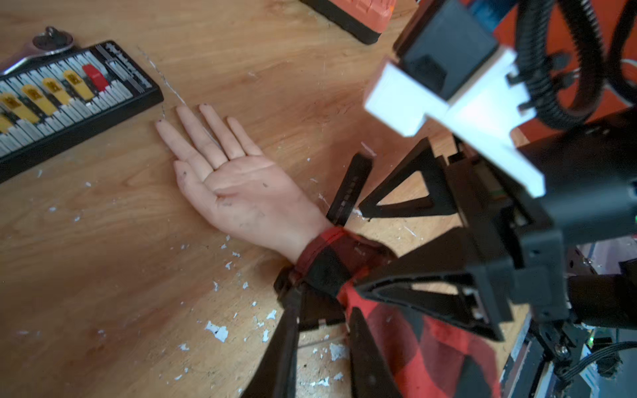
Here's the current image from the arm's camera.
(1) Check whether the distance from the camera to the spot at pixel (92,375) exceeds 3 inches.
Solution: yes
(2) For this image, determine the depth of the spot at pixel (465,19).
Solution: roughly 3.4 inches
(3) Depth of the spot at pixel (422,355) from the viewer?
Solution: roughly 6.7 inches
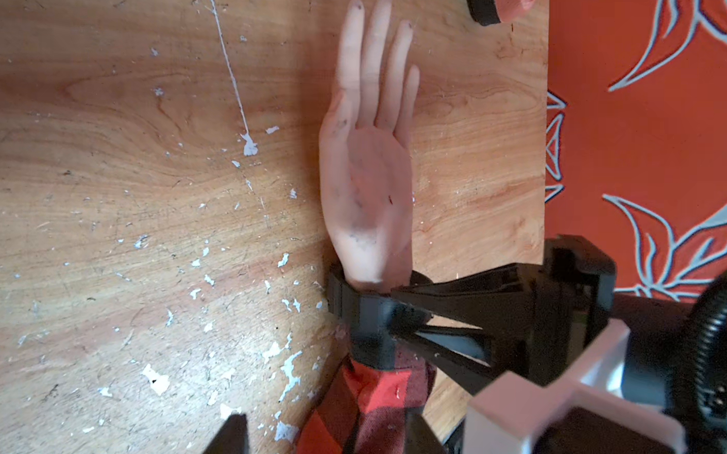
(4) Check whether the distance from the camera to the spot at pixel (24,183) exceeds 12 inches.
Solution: no
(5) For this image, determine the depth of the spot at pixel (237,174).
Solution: roughly 8.3 inches
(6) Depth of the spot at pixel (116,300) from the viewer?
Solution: roughly 6.5 inches
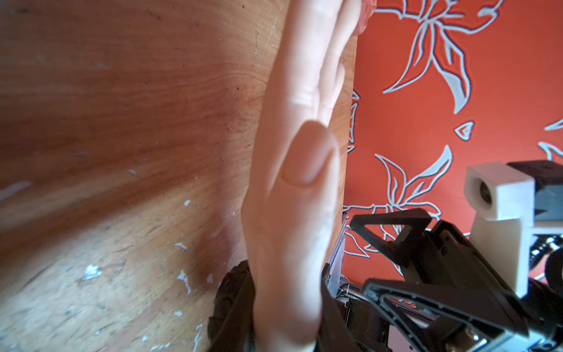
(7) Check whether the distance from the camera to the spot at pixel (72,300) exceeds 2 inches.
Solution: yes
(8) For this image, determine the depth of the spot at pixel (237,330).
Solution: roughly 2.5 inches
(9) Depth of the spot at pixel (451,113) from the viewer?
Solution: roughly 18.5 inches
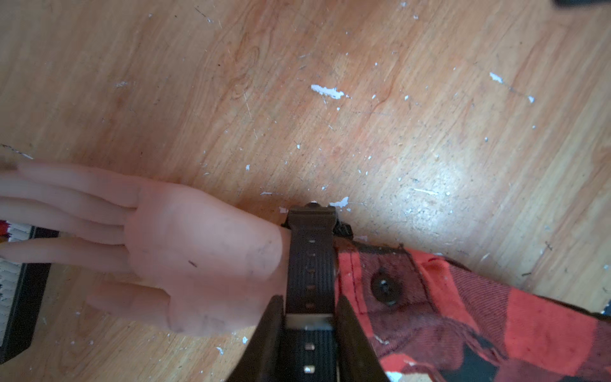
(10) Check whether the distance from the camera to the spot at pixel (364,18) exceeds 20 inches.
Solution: no
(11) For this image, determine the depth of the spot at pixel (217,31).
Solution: roughly 7.2 inches
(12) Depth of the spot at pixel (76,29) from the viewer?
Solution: roughly 7.3 inches
